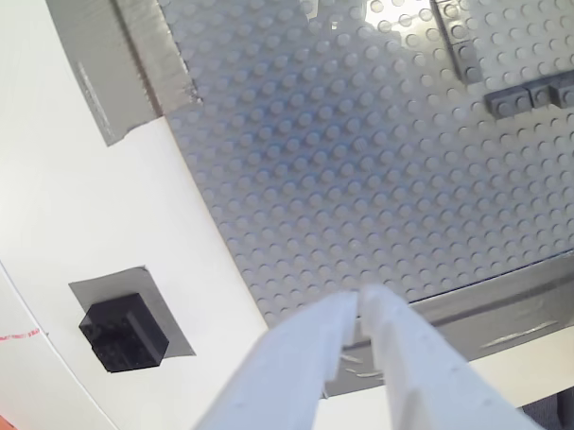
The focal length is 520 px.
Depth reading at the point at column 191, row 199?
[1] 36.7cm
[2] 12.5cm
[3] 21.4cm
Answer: [3] 21.4cm
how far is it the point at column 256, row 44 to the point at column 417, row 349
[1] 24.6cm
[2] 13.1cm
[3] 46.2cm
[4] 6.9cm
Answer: [2] 13.1cm
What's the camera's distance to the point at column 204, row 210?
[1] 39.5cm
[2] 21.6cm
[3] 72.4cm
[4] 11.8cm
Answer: [2] 21.6cm
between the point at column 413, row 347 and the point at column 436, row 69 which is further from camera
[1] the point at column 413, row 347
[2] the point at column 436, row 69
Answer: [2] the point at column 436, row 69
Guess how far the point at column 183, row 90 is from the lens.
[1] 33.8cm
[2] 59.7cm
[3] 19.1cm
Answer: [3] 19.1cm
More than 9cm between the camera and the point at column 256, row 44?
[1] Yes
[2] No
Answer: [1] Yes
